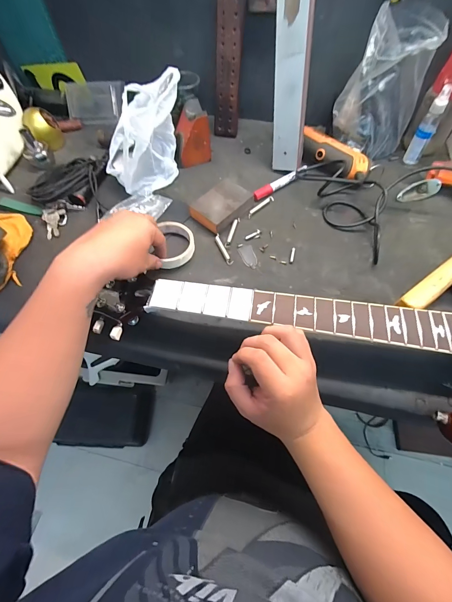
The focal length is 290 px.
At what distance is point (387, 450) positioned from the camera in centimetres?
100.3

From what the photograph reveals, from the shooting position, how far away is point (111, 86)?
666mm

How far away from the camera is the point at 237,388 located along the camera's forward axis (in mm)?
335

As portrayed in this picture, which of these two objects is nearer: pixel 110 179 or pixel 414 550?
pixel 414 550

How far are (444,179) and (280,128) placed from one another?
1.028 ft

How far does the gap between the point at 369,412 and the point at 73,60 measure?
52.82 inches

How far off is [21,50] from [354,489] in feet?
3.47

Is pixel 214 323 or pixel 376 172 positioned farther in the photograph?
pixel 376 172

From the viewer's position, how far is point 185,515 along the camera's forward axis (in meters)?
0.35

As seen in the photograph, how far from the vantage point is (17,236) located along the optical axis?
0.51 meters

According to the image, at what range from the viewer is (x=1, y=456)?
0.28 metres

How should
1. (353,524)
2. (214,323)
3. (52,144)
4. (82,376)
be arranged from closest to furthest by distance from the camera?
(353,524), (214,323), (52,144), (82,376)

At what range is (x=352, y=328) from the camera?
357 mm

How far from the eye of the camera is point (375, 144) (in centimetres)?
58.1

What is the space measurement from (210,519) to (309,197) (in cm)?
54.3

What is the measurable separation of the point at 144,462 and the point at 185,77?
112.8 centimetres

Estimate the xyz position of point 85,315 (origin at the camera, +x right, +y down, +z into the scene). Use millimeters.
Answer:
(-165, 17, 341)

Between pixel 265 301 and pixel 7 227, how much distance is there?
0.48m

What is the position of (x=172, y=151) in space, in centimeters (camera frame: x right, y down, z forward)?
(-10.3, -29.0, 56.3)

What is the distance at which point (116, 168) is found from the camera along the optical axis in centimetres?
56.5

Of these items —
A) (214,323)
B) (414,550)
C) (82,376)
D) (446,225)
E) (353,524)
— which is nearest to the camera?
(414,550)

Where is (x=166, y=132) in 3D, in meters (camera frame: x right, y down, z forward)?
(-0.111, -0.315, 0.542)

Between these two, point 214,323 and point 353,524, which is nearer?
point 353,524
